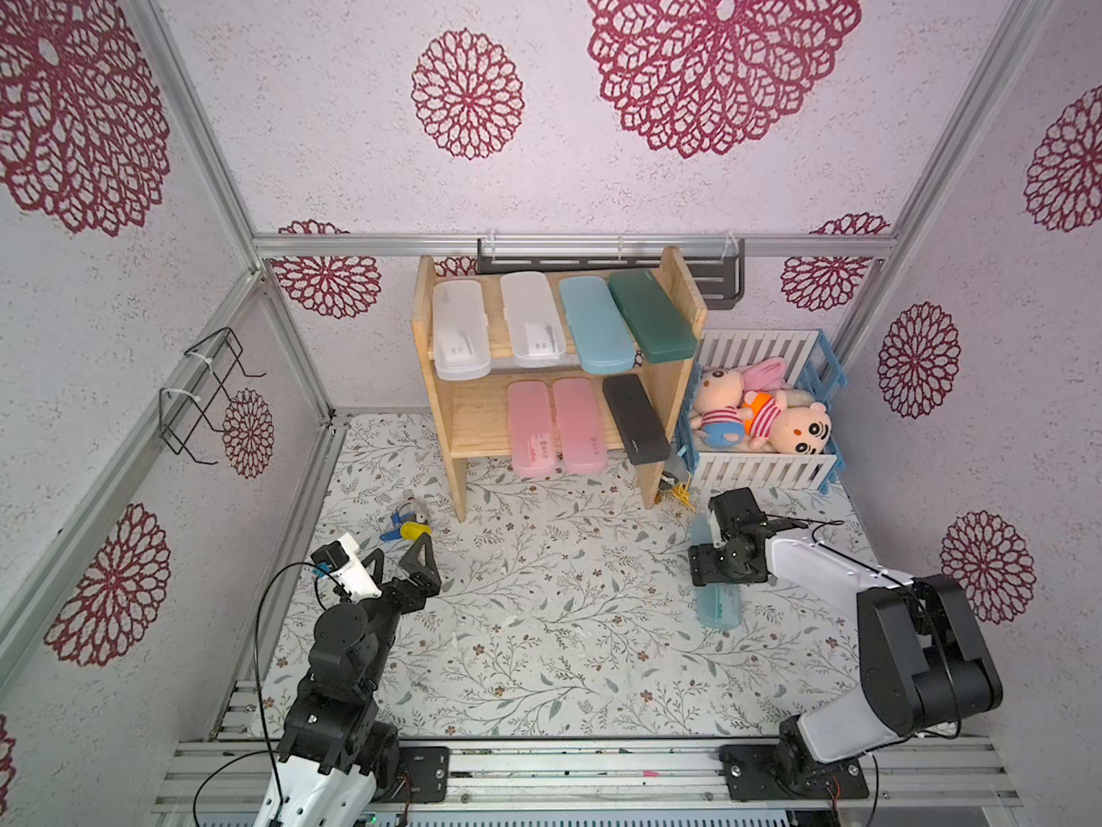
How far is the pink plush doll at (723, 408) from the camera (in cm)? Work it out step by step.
Real size ≈ 16.9 cm
Edge pixels: (723, 368), (723, 447)
Apparent size = 447 - 368 = 79 px
Focal length ≈ 510 px
Depth = focal length × real size / apparent size = 510 × 16.9 / 79 = 109.1 cm
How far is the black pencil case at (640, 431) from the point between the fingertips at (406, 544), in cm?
43.1
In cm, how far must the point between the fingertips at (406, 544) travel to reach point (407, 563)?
10.2
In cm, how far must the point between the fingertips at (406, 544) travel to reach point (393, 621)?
12.8
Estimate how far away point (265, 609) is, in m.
0.948
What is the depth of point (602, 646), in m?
0.880
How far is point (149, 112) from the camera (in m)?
0.727
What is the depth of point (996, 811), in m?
0.730
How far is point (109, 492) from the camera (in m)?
0.629
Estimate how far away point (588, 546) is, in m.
1.006
